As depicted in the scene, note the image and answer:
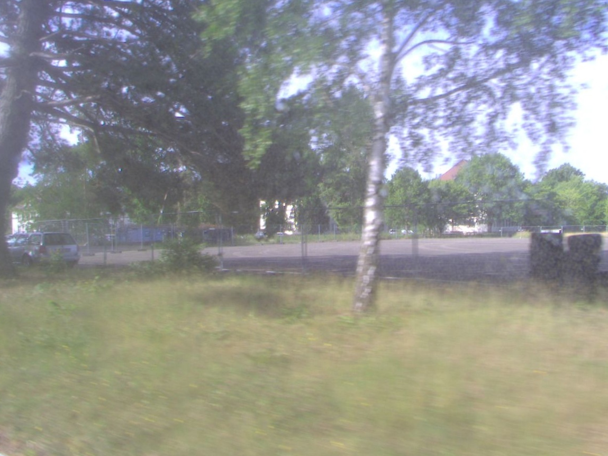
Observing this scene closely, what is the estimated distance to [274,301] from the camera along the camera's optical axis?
345 inches

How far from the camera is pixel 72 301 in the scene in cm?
808

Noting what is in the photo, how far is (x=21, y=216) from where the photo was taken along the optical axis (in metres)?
54.4

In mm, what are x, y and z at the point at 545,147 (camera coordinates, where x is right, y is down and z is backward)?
(3408, -1086, -7109)

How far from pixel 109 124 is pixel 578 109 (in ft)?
55.5

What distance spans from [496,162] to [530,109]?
1097mm

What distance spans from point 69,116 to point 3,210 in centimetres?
359

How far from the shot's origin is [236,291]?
9649 millimetres

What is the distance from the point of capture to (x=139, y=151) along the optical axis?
62.7 ft

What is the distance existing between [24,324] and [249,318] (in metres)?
2.84

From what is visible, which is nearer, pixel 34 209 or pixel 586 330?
pixel 586 330

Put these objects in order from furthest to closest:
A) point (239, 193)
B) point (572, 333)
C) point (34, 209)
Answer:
point (34, 209) → point (239, 193) → point (572, 333)

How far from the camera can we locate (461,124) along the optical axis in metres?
8.38

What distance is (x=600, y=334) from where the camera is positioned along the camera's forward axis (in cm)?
566

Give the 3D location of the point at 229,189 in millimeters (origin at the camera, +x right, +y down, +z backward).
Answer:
(-1858, -942, -13398)

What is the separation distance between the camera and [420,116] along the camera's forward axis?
814cm

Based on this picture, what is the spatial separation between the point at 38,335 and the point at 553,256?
8369mm

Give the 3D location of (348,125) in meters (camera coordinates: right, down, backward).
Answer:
(0.69, -1.49, -7.79)

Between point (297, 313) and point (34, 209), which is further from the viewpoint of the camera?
point (34, 209)

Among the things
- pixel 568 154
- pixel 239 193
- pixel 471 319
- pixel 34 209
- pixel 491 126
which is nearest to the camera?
pixel 471 319

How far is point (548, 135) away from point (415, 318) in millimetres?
3359

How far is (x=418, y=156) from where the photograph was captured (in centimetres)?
869

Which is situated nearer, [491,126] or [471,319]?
[471,319]
